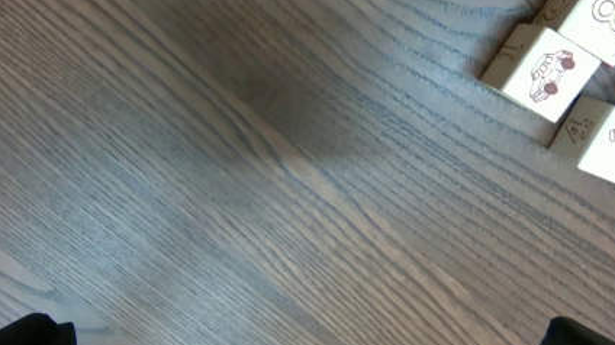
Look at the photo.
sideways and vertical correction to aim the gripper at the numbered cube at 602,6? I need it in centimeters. right 12.5 cm and up 5.1 cm
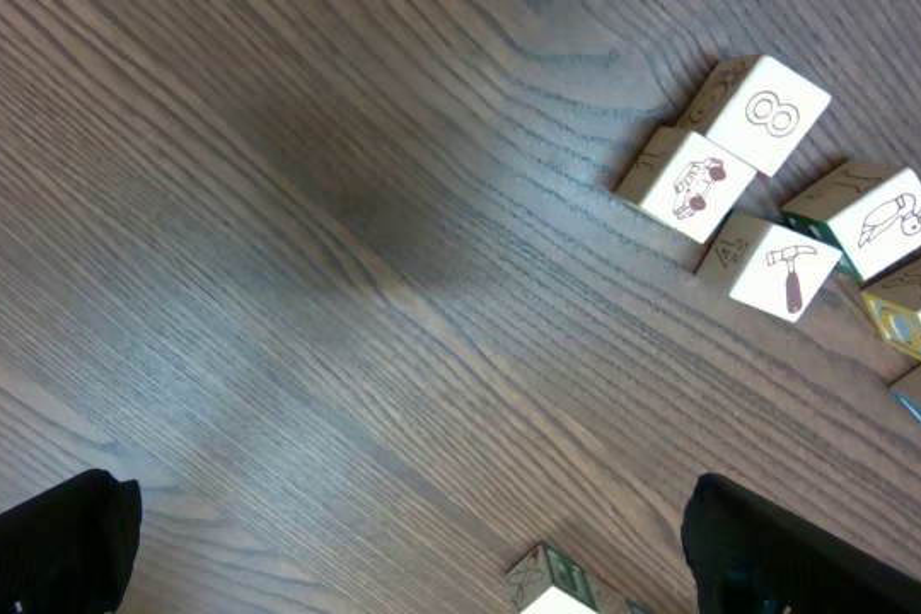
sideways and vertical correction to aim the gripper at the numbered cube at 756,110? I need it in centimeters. right 12.4 cm and up 5.1 cm
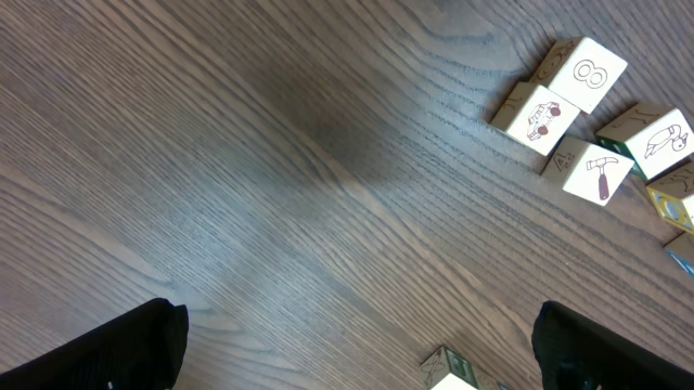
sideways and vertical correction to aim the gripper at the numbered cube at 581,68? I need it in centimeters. right 12.5 cm and up 5.1 cm
